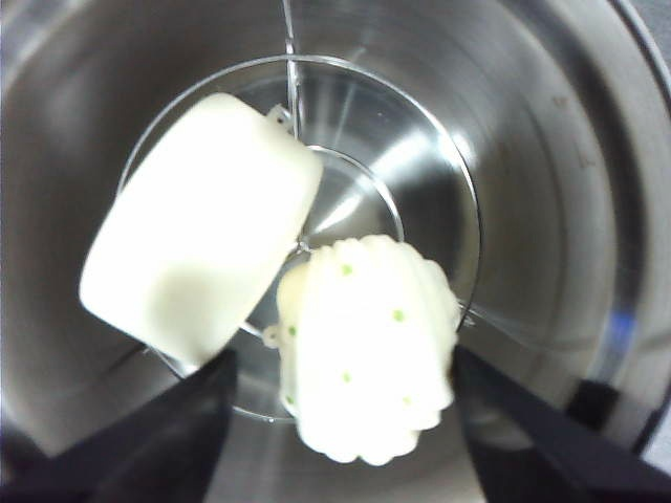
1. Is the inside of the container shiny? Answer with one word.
Yes
2. how far is the smooth rounded bun near (199, 262) from the surface at (574, 376) in real life
Estimated: 0.094 metres.
3. Measure the surface at (286, 399) to the ridged green-specked bun near (367, 345), straight line.
approx 0.026 metres
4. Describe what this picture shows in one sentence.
A smooth white bun-like item and a ridged, green-specked one are inside a shiny metal pot with a round wire rack, with blurry dark gripper fingers at the bottom edge.
5. Estimate how far the surface at (76, 26) lies from the surface at (98, 110) in the physical scene.
roughly 0.019 metres
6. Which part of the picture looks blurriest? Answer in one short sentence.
The dark gripper fingers along the bottom edge look blurriest.
